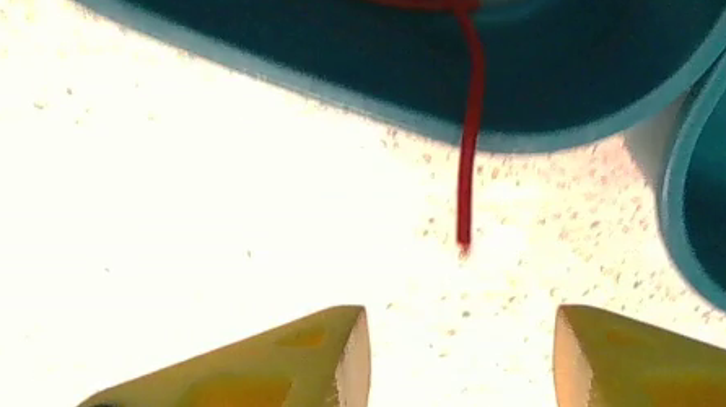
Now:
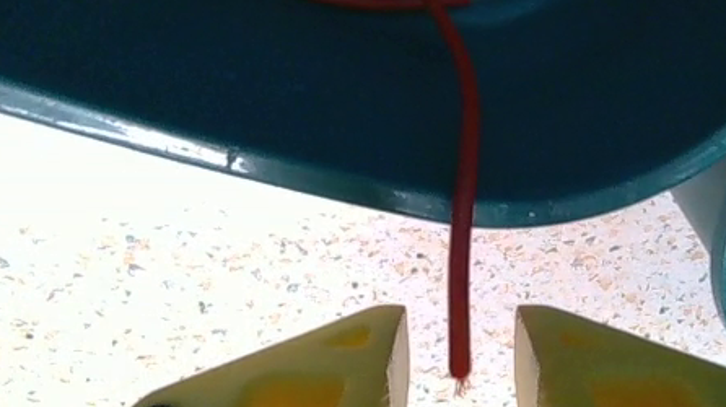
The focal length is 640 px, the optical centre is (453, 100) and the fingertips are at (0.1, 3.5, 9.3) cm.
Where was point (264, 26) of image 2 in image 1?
[325, 12]
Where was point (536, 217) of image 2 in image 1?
[522, 144]
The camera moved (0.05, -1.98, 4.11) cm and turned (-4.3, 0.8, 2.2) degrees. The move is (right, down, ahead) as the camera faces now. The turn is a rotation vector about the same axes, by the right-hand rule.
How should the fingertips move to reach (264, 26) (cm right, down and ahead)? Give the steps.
Same point in image 1: (325, 12)
Lens distortion: small
With the camera's turn undone = (325, 12) rotated by (4.3, -0.8, -2.2) degrees = (310, -33)
Disparity in y = -33 − 26 = -59 px
Pixels from centre = -33 − 100 = -133 px
Depth = (focal length × move down − pixels from centre × move ahead) ÷ disparity = (640 × (-1.98) − (-133) × 4.11) ÷ (-59) = (-1267.2 − (-546.63)) ÷ (-59) = -720.57 ÷ (-59) = 12.2 cm
Right of the camera = (x − centre x) × depth ÷ focal length = (264 − 453) × 12.2 ÷ 640 = -3.6 cm
Down from the camera = (y − centre y) × depth ÷ focal length = (26 − 100) × 12.2 ÷ 640 = -1.4 cm
From the fingertips = (right, down, depth) − fingertips = (-3.6, -1.4, 12.2) − (0.1, 3.5, 9.3) = (-3.7, -4.9, 2.9) cm
Between the fingers? no
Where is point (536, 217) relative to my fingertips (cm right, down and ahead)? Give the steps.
Same point in image 1: (522, 144)
Lens distortion: small
With the camera's turn undone = (522, 144) rotated by (4.3, -0.8, -2.2) degrees = (514, 93)
Disparity in y = 93 − 217 = -124 px
Pixels from centre = 93 − 100 = -7 px
Depth = (focal length × move down − pixels from centre × move ahead) ÷ disparity = (640 × (-1.98) − (-7) × 4.11) ÷ (-124) = (-1267.2 − (-28.77)) ÷ (-124) = -1238.43 ÷ (-124) = 10.0 cm
Right of the camera = (x − centre x) × depth ÷ focal length = (536 − 453) × 10.0 ÷ 640 = 1.3 cm
Down from the camera = (y − centre y) × depth ÷ focal length = (217 − 100) × 10.0 ÷ 640 = 1.8 cm
From the fingertips = (right, down, depth) − fingertips = (1.3, 1.8, 10.0) − (0.1, 3.5, 9.3) = (1.2, -1.7, 0.7) cm
Between the fingers? maybe
